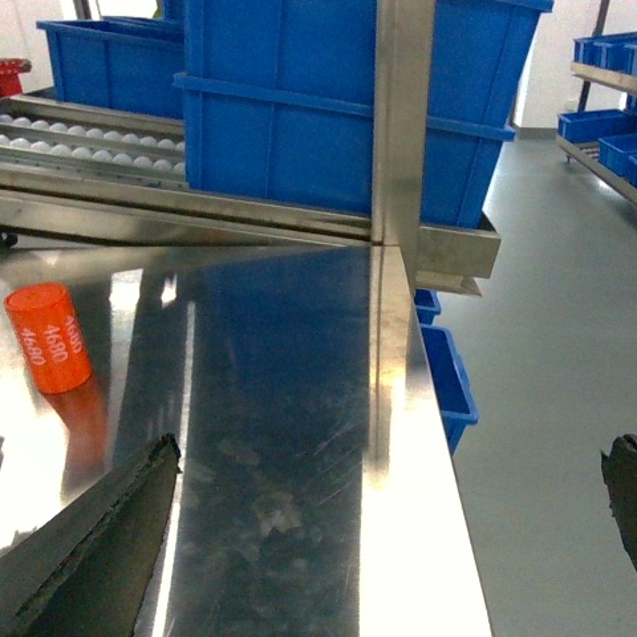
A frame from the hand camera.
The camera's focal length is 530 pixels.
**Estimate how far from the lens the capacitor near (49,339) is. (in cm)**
around 42.1 cm

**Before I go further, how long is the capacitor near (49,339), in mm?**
around 93 mm

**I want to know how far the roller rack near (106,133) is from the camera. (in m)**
around 1.103 m

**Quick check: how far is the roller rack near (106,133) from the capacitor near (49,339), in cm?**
around 83.9 cm

